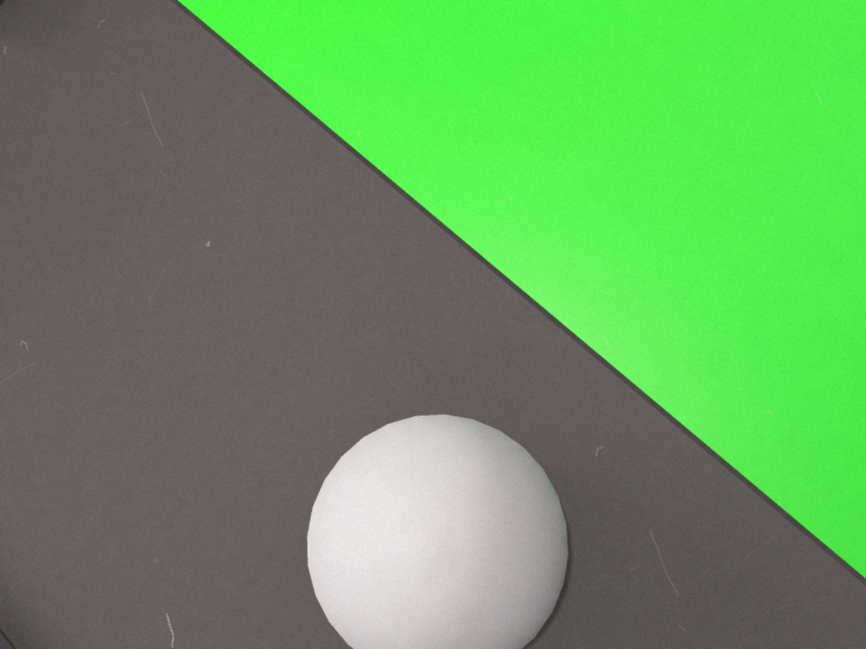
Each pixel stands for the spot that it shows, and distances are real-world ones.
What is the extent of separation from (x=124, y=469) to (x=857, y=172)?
3.750ft

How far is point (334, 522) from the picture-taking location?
0.895ft

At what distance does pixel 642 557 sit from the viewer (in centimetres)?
32.3

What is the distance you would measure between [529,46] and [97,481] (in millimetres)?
1097

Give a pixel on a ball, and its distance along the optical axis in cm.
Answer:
(437, 539), 26.0 cm

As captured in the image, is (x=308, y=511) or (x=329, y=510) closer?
(x=329, y=510)

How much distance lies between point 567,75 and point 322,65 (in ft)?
0.977

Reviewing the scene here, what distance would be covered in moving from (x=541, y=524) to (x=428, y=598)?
0.034m

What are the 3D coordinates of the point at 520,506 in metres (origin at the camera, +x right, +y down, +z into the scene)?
(0.021, 0.044, 0.270)

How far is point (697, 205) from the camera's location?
4.261 ft

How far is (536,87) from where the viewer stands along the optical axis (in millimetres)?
1333

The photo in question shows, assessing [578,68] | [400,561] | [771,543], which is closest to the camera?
[400,561]

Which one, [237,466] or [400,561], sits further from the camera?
[237,466]

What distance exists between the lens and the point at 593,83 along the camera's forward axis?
1329 mm

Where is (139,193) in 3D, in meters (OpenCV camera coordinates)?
(-0.092, -0.041, 0.350)

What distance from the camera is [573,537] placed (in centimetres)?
32.5

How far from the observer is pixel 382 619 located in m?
0.265

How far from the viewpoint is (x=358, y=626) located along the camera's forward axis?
270 mm
